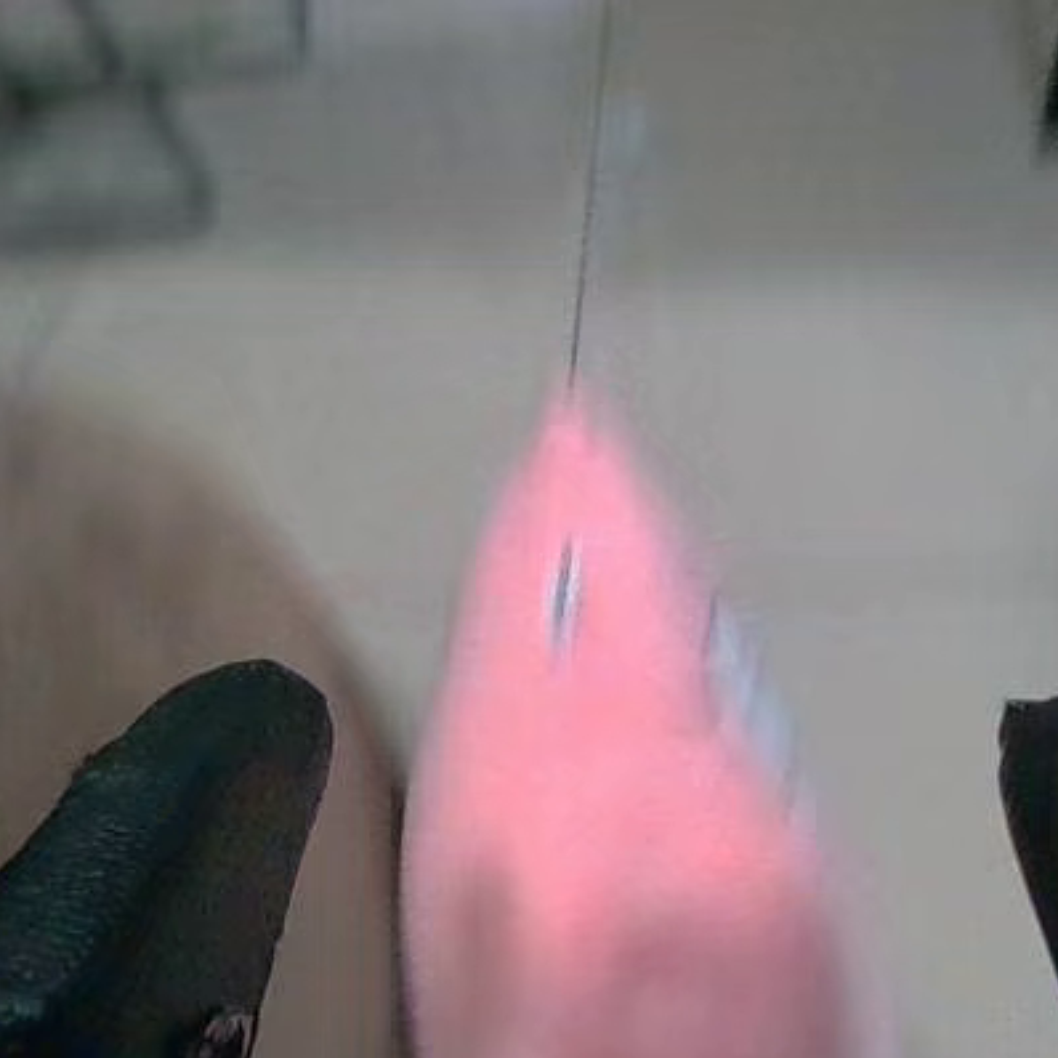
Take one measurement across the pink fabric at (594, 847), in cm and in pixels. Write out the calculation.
Real span: about 11.2 cm
Opposite edges: (405, 866), (807, 827)
Span in the image = sqrt((807 - 405)^2 + (866 - 827)^2) = 404 px
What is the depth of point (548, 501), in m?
0.349
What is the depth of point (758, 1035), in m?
0.250
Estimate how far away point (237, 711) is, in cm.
8.7
